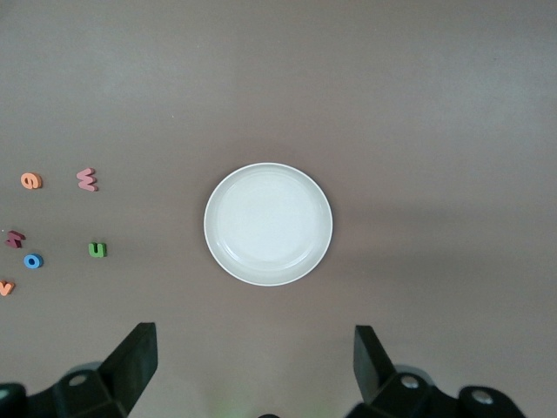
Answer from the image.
**Question:** Going 29 centimetres along the direction the fingers point: short of the beige plate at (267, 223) still? Reply YES or NO.
**Answer:** YES

